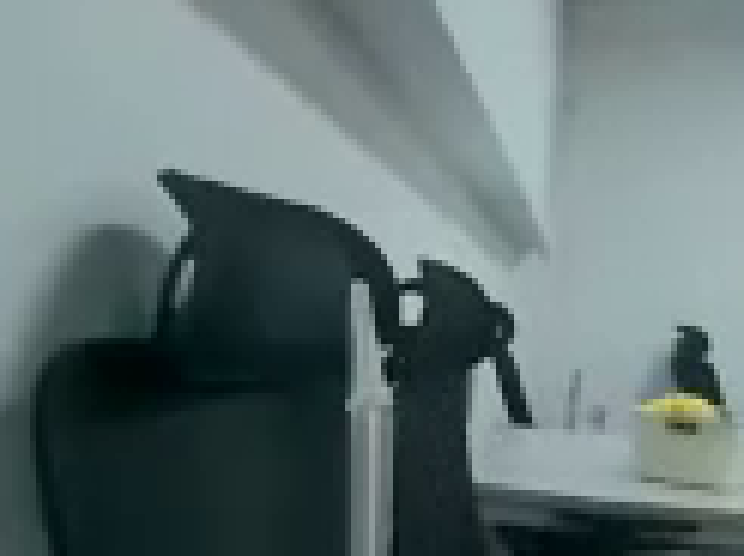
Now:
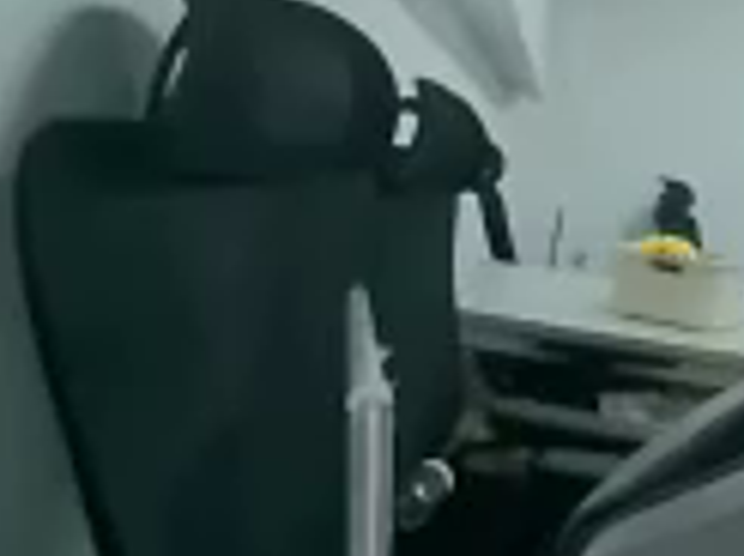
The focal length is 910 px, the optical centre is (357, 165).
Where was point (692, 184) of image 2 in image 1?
[707, 330]
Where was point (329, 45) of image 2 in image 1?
[327, 245]
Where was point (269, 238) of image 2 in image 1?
[277, 443]
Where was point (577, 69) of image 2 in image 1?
[582, 220]
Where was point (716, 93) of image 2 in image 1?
[719, 228]
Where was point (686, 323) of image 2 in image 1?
[706, 484]
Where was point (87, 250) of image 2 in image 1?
[102, 471]
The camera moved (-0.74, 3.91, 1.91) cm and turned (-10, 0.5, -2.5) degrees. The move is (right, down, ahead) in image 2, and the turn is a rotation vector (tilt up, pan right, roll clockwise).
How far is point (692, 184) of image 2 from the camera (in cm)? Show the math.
In image 1: (707, 330)
Lens distortion: too large to triangulate
Depth by eye ≈ 430.2 cm
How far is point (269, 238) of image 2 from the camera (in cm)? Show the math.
In image 1: (277, 443)
Lens distortion: too large to triangulate
Depth by eye ≈ 86.9 cm
